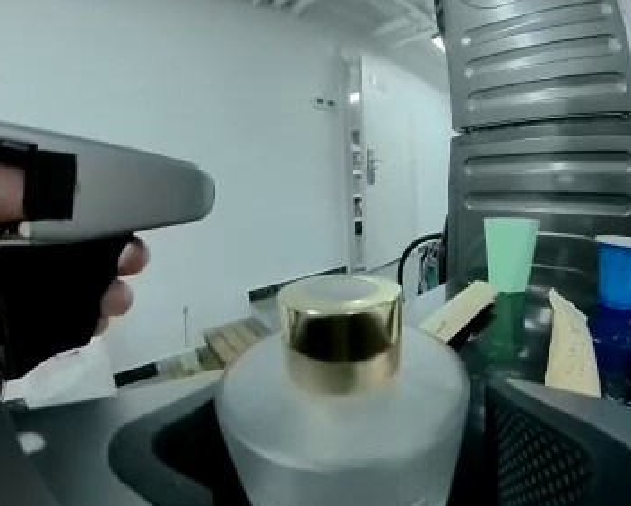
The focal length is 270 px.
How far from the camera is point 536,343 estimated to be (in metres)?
0.175

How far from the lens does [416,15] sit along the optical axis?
66.66 inches

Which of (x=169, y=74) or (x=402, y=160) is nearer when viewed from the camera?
(x=169, y=74)

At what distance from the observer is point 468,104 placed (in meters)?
0.575

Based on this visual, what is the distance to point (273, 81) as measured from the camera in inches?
69.24

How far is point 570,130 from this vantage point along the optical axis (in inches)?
15.50

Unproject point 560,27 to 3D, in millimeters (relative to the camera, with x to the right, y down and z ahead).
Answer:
(518, -514, 343)

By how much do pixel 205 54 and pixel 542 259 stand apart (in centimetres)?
201.5

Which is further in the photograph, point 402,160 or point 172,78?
point 402,160

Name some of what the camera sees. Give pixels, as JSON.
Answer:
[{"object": "bottle", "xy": [343, 442]}]

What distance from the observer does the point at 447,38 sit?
1.883 ft

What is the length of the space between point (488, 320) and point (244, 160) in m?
1.763

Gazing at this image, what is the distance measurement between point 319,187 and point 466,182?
153.1 cm

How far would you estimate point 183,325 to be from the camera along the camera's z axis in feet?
5.287

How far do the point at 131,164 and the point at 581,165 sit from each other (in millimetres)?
704

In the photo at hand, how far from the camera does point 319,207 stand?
210.1 cm

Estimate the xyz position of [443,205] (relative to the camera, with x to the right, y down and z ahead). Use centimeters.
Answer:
(150.3, -57.0, 295.5)

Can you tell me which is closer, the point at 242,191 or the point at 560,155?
the point at 560,155
